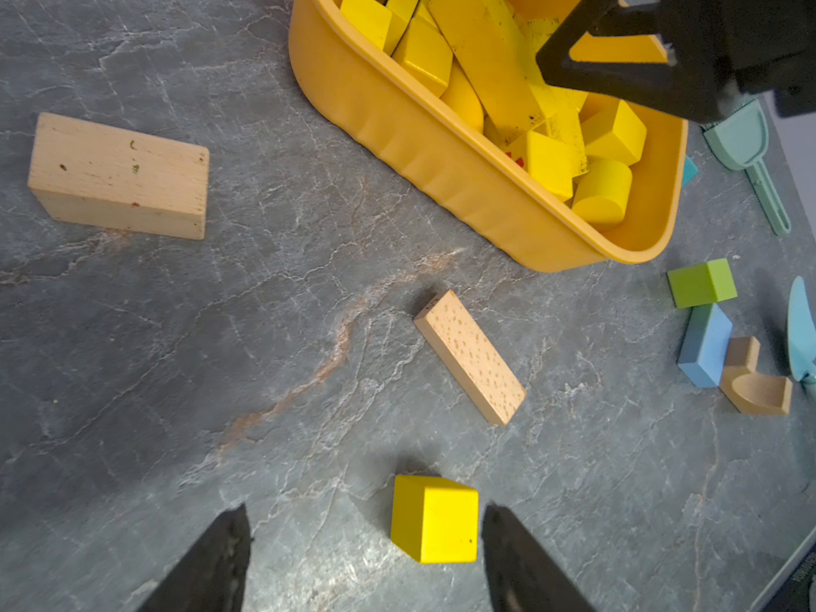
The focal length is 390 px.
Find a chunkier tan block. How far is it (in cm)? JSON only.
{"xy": [450, 329], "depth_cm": 21.5}
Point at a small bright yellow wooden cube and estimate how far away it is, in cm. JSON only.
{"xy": [434, 520], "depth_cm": 17.5}
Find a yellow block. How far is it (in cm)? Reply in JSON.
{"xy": [604, 185], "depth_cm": 23.9}
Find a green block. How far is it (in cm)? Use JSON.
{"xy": [700, 284], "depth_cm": 30.2}
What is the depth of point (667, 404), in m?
0.30
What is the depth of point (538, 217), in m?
0.20
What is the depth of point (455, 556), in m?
0.18
